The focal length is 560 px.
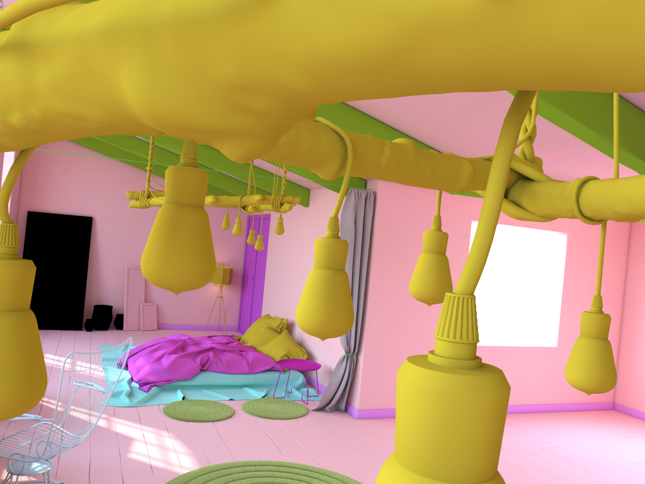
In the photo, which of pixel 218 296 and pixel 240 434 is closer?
pixel 240 434

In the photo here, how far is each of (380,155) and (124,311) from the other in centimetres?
1102

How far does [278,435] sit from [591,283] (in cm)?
515

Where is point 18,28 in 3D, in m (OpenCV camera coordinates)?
(-0.23, -0.17, 0.42)

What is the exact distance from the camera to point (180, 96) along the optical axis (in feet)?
1.09

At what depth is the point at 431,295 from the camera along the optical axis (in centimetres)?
127

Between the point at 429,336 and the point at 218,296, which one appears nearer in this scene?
the point at 429,336

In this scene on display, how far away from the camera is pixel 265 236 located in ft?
36.3

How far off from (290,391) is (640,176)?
7045 millimetres

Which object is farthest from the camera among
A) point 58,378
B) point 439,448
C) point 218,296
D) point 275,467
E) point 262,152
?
point 218,296

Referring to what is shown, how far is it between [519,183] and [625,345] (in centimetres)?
820

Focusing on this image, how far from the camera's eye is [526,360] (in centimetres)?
777

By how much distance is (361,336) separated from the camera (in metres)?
6.87

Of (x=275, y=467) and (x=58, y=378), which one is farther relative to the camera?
(x=58, y=378)

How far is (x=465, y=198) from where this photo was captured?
7.27m

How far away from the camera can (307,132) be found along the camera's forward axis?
906 mm

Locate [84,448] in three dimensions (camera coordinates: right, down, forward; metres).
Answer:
(-2.19, 1.84, 5.13)

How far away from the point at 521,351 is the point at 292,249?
3.96 m

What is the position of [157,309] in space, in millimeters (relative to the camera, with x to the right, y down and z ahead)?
(-3458, 1268, 11683)

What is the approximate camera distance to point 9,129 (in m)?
0.46

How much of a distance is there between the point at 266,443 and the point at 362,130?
326cm

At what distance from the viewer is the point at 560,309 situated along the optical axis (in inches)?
314

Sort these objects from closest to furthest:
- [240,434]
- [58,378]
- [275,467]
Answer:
[275,467] < [240,434] < [58,378]
